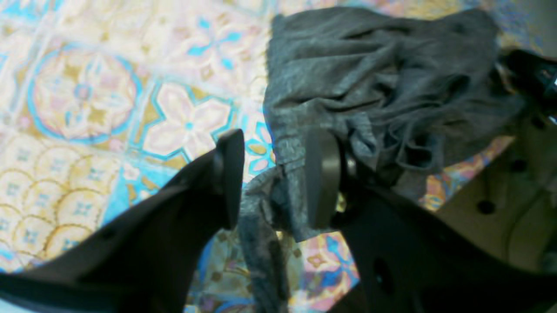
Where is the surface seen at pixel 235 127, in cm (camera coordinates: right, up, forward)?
(-4.8, 3.2, 23.7)

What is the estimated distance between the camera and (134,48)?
22.2 cm

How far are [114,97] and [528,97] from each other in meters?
0.50

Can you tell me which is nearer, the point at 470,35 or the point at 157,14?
the point at 157,14

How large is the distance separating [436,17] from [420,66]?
0.12 meters

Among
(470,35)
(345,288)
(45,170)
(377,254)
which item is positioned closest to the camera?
(377,254)

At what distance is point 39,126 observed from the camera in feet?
0.63

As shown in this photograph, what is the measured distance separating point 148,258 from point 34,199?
0.667 feet

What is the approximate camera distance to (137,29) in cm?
22.5

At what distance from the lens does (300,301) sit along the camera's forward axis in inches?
8.89

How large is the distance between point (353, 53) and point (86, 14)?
26.8 centimetres

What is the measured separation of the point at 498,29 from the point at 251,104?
388 mm

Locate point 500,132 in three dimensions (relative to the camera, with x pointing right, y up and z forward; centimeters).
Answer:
(26.7, 3.2, 28.7)

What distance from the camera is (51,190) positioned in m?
0.19

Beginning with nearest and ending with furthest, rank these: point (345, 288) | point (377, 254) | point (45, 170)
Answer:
point (377, 254), point (45, 170), point (345, 288)

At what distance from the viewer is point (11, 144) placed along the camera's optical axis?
184mm

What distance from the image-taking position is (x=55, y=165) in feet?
0.62

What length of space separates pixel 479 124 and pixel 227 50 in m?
0.30

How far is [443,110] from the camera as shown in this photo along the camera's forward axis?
0.26 meters

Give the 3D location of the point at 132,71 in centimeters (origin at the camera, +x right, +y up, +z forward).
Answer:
(-14.0, 8.1, 21.8)

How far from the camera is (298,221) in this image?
0.22 m

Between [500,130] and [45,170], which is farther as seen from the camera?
[500,130]

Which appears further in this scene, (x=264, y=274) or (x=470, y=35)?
(x=470, y=35)
